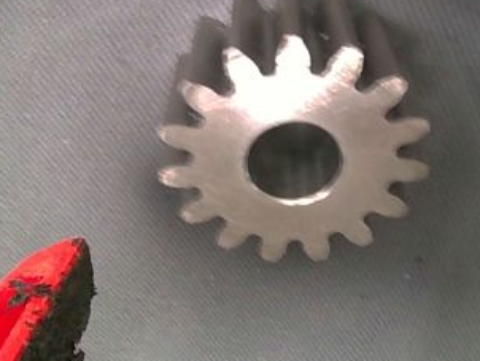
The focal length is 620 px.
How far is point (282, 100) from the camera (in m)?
0.09
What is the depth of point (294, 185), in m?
0.10
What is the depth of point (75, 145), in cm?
12.0
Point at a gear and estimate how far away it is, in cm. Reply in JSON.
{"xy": [291, 143], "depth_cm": 10.2}
